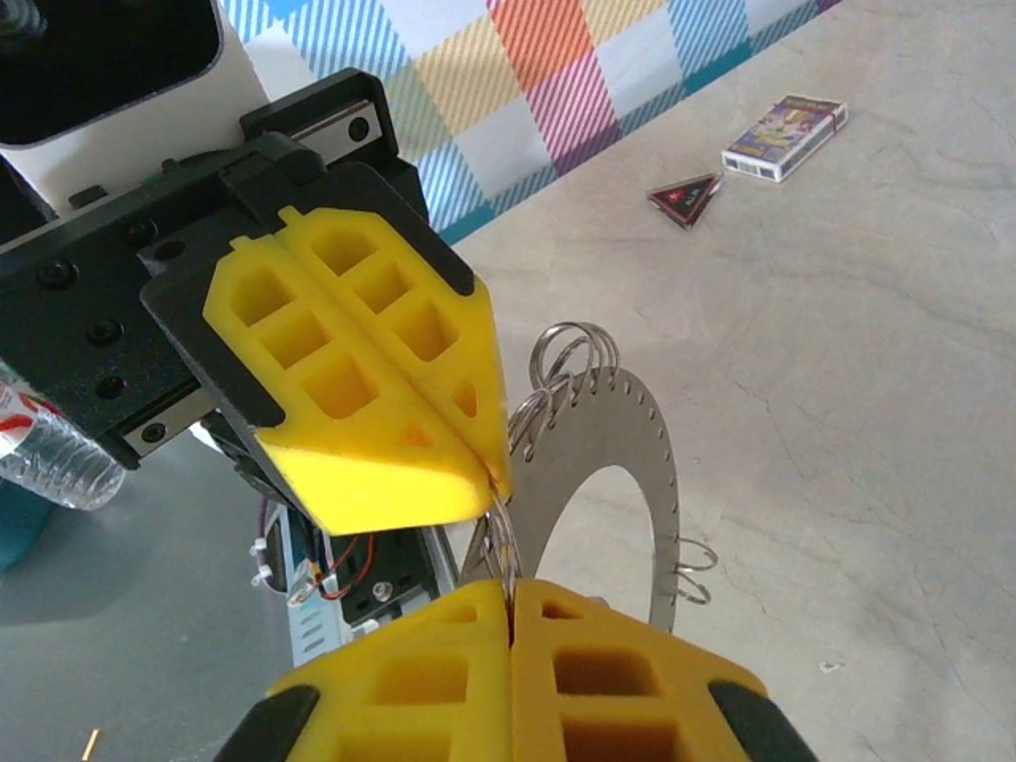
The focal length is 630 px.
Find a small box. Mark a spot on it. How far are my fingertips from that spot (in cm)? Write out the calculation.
Where the fingertips would meet: at (510, 618), depth ≈ 9.3 cm
Small box: at (799, 123), depth ≈ 52.9 cm
Forward = object depth − fingertip depth = 52.9 − 9.3 = 43.6 cm
Right of the fingertips ≈ 25.4 cm
Down from the fingertips ≈ -25.8 cm
Total distance = √(forward² + right² + down²) = √(43.6² + 25.4² + (-25.8)²) = 56.7 cm
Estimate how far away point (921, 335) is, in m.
0.389
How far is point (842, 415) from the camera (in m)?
0.380
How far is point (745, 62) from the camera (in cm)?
71.6
